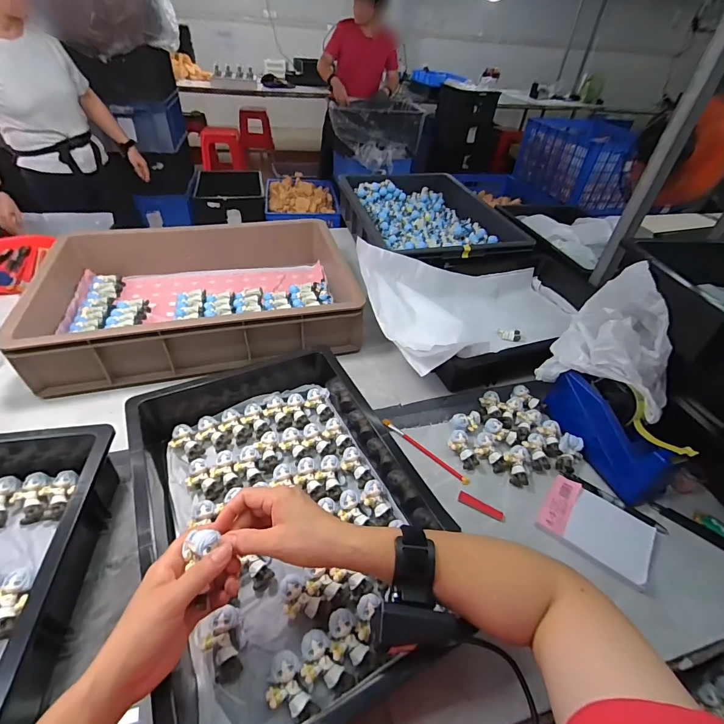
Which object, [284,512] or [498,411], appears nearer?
[284,512]

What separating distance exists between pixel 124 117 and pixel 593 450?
8.172 ft

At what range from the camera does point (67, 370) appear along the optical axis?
0.613 m

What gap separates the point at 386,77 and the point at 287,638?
2711mm

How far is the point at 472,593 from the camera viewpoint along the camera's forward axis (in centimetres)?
32.9

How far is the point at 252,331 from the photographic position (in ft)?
2.178

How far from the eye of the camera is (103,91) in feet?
6.007

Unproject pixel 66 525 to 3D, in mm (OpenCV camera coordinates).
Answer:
(-310, 171, 395)

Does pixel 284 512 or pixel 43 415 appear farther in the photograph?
pixel 43 415

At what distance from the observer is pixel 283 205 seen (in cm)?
226.5

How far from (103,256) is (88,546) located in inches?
26.43

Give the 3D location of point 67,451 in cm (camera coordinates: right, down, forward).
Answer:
(-42.2, 12.8, 54.1)

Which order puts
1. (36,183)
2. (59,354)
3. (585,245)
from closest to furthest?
(59,354), (585,245), (36,183)

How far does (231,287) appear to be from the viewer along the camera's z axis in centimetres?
91.7

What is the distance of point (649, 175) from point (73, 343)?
1041 mm

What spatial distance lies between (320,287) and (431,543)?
0.651 metres

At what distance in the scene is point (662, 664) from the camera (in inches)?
10.47

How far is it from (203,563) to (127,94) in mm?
2414

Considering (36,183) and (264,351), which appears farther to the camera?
(36,183)

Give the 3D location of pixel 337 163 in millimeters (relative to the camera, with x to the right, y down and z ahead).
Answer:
(-149, -1197, 2272)

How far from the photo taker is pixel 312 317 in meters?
0.675

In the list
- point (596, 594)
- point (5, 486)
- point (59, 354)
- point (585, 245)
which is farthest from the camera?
point (585, 245)

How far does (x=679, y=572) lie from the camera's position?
454mm
